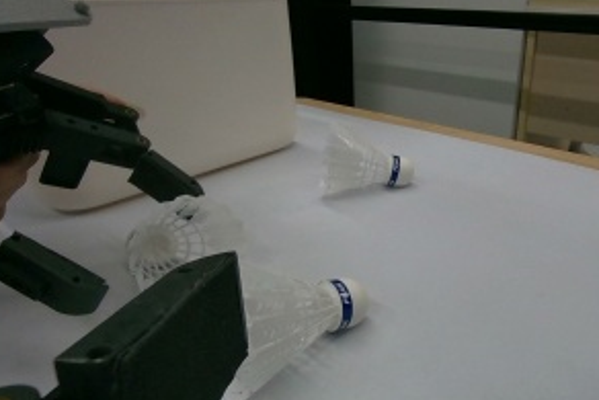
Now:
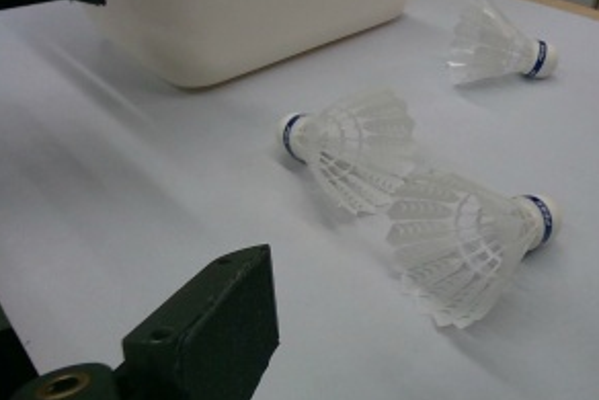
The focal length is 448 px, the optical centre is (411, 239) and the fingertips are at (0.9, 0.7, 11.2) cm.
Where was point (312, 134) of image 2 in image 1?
[144, 241]
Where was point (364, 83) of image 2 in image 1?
[238, 199]
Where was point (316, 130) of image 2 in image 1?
[151, 238]
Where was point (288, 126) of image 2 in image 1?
[129, 238]
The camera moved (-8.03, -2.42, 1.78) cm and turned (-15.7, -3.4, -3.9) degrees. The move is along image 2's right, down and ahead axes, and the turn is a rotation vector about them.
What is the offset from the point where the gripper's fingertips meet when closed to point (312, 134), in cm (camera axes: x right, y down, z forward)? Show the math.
In image 1: (144, 241)
Lens distortion: small
Without the rotation = (144, 241) rotated by (15.7, 3.4, 3.9) degrees = (173, 99)
Parallax in x = 173 - 312 = -139 px
Pixels from centre = 173 - 411 = -238 px
Depth = (focal length * move right - pixels from centre * move ahead) / parallax = (448 * (-8.03) - (-238) * 1.78) / (-139) = (-3597.44 - (-423.64)) / (-139) = -3173.8 / (-139) = 22.8 cm
Right of the camera = (x - centre x) * depth / focal length = (312 - 411) * 22.8 / 448 = -5.0 cm
Down from the camera = (y - centre y) * depth / focal length = (134 - 239) * 22.8 / 448 = -5.3 cm
Offset = (right, down, depth) - fingertips = (-5.0, -5.3, 22.8) - (0.9, 0.7, 11.2) = (-5.9, -6.0, 11.6) cm
Is that point where the fingertips would close? no
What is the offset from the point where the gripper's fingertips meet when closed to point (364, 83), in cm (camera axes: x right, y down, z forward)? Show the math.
In image 1: (238, 199)
Lens distortion: small
Without the rotation = (238, 199) rotated by (15.7, 3.4, 3.9) degrees = (265, 59)
Parallax in x = 265 - 364 = -99 px
Pixels from centre = 265 - 411 = -146 px
Depth = (focal length * move right - pixels from centre * move ahead) / parallax = (448 * (-8.03) - (-146) * 1.78) / (-99) = (-3597.44 - (-259.88)) / (-99) = -3337.56 / (-99) = 33.7 cm
Right of the camera = (x - centre x) * depth / focal length = (364 - 411) * 33.7 / 448 = -3.5 cm
Down from the camera = (y - centre y) * depth / focal length = (83 - 239) * 33.7 / 448 = -11.7 cm
Offset = (right, down, depth) - fingertips = (-3.5, -11.7, 33.7) - (0.9, 0.7, 11.2) = (-4.4, -12.4, 22.5) cm
Is that point where the fingertips would close? no
